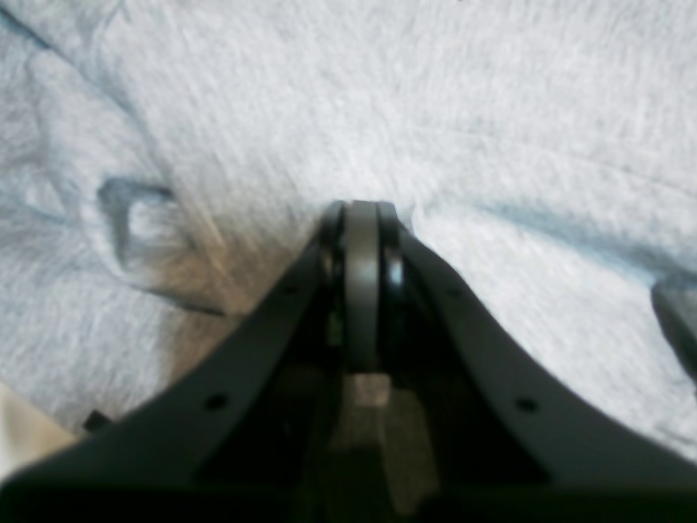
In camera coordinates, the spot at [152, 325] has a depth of 11.3 cm.
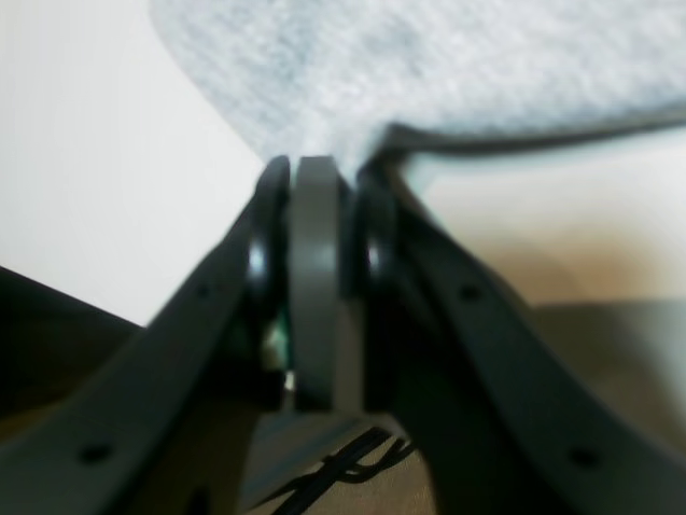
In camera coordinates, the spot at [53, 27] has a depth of 16.3 cm.
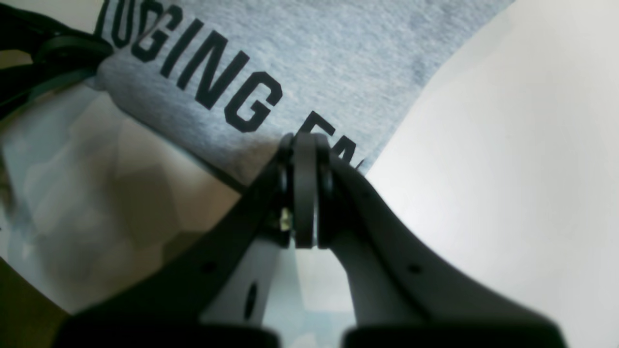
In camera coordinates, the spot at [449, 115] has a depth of 17.3 cm.
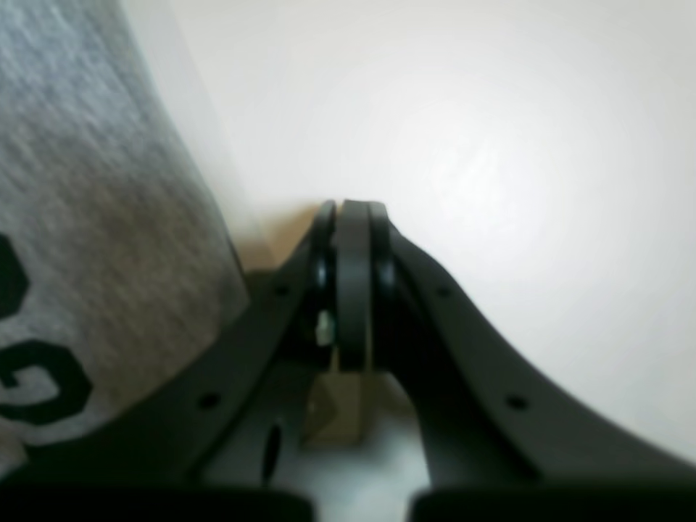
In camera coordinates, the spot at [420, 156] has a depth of 11.0 cm.
